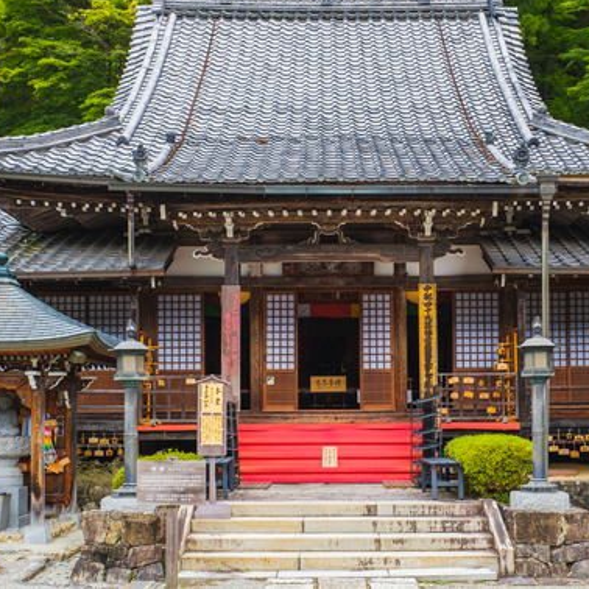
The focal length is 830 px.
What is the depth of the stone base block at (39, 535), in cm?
1018.0
